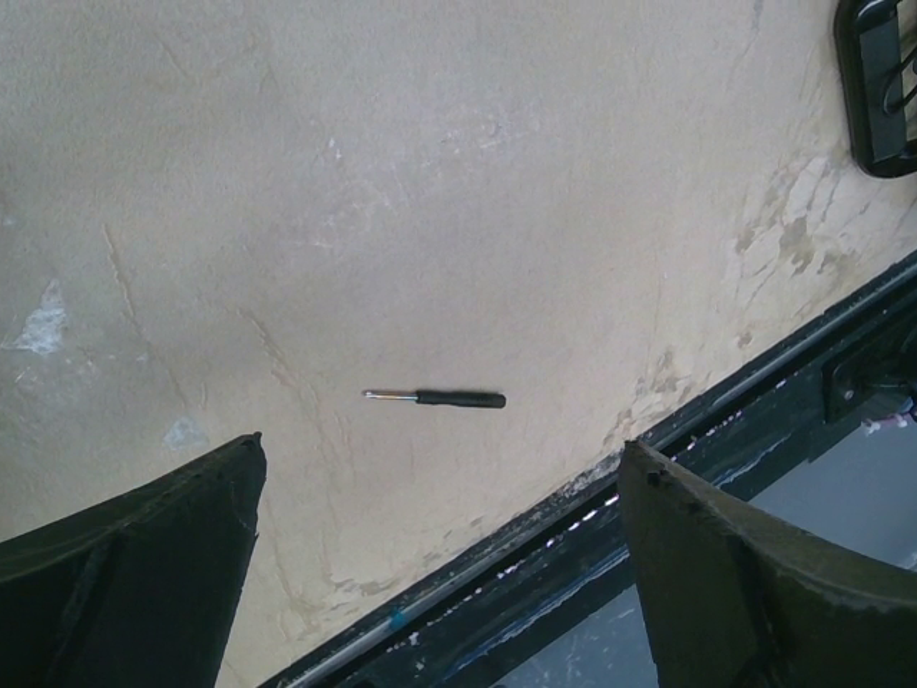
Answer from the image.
**how far left or right do the fingers have to go to be in line with the small screwdriver
Report lengths in metres.**
right 0.007

**If we only count the gripper's forward direction, how far is the small screwdriver from the fingertips in metres? Digits only.**
0.118

